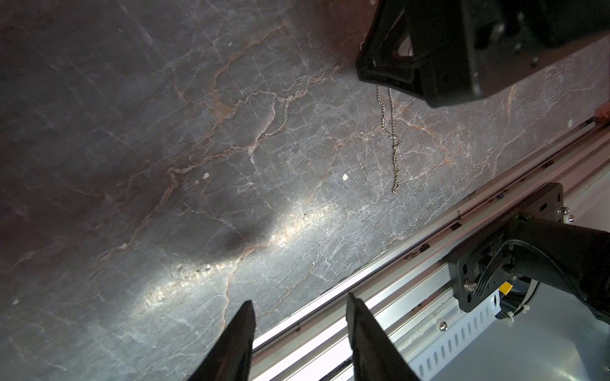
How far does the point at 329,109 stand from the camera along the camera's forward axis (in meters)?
0.16

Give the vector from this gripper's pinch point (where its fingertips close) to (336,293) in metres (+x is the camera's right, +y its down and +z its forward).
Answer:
(0.030, 0.035, 0.093)

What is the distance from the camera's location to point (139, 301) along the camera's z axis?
0.13 metres

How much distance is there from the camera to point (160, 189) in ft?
0.42

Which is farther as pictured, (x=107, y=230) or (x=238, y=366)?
(x=107, y=230)

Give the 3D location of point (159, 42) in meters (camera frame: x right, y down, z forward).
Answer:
(-0.079, -0.076, 0.119)

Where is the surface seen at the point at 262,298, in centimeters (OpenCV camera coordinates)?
(-2.9, 7.6, 15.8)

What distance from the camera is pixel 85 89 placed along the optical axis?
0.11m

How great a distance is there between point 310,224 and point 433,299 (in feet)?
0.56

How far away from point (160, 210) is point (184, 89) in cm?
6.9

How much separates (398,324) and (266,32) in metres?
0.26

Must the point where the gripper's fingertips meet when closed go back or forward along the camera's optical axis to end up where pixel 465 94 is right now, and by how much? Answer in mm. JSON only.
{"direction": "back", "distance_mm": 22}

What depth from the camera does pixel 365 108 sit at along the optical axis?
0.17 metres

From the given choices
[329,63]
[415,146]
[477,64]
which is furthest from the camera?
[415,146]

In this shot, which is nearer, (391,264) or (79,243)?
(79,243)

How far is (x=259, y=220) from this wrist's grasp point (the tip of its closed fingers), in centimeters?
7.0

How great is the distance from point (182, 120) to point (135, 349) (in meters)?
0.14

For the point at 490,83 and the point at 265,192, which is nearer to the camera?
the point at 490,83

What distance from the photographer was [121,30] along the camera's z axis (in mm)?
113

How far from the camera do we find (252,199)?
14.7 centimetres

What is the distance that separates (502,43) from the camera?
7.2cm

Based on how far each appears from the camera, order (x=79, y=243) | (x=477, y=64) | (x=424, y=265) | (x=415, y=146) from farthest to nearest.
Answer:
(x=424, y=265)
(x=415, y=146)
(x=79, y=243)
(x=477, y=64)

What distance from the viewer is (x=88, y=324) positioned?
0.401ft

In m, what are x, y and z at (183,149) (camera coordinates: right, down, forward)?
(-0.072, -0.023, 0.129)

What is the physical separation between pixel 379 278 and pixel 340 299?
45 mm

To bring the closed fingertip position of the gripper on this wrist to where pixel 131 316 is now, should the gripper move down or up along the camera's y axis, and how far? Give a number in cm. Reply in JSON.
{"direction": "down", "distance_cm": 2.2}

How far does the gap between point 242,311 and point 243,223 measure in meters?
0.07
